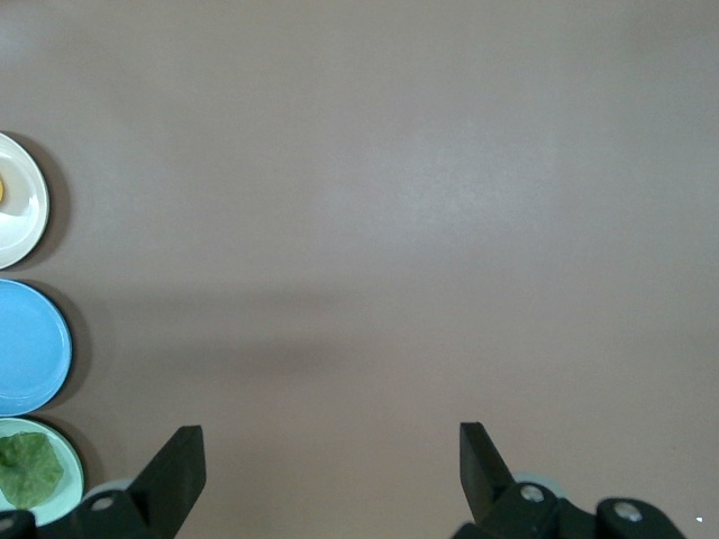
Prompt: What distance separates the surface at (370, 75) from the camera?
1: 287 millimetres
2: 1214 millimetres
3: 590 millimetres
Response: 3: 590 millimetres

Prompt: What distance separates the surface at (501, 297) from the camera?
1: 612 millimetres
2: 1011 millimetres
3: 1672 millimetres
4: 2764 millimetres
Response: 1: 612 millimetres

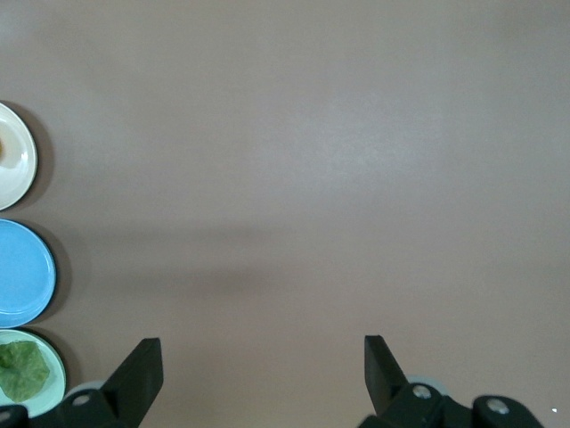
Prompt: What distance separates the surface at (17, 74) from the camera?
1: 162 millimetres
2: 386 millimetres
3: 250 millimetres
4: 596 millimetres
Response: 4: 596 millimetres

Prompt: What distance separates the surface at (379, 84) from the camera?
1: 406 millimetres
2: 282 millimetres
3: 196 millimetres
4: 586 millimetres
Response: 4: 586 millimetres

